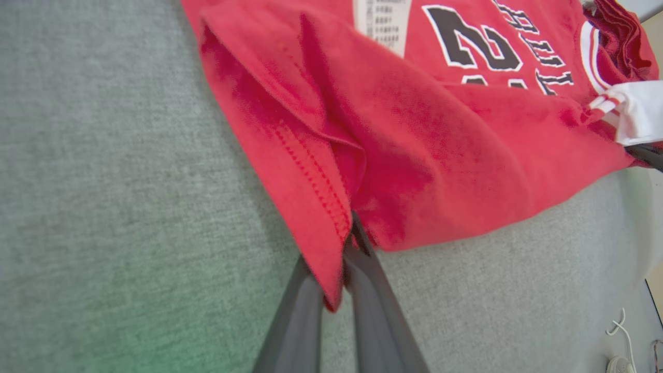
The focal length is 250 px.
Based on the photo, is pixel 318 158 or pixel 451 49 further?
pixel 451 49

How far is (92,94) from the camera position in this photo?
0.076 m

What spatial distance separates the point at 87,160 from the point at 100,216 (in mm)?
17

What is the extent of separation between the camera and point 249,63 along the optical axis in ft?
0.282

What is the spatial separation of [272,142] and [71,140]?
5.9 cm

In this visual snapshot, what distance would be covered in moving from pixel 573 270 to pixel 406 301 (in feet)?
0.494

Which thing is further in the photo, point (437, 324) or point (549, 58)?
point (549, 58)

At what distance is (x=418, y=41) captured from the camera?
140 millimetres

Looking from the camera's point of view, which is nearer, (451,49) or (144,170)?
(144,170)

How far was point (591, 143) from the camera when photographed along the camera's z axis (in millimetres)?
193

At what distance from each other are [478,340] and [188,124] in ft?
0.527

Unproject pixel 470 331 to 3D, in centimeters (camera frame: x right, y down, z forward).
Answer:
(6.8, 6.6, 12.3)

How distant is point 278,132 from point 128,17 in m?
0.067

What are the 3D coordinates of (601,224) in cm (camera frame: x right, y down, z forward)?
(22.6, 2.2, 20.3)

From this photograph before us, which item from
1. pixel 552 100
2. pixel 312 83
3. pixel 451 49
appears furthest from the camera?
pixel 552 100

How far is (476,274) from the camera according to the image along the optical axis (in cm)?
12.9

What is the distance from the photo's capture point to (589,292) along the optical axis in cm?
17.5

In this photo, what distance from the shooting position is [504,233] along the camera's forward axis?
0.471 ft

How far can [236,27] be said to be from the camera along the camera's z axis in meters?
0.084

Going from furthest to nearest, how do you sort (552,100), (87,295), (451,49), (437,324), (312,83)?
(552,100) > (451,49) > (437,324) > (312,83) > (87,295)

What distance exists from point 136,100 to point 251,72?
3.8cm

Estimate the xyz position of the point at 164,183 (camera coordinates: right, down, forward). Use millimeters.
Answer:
(-53, -4, 79)

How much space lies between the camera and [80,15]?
7.9 cm
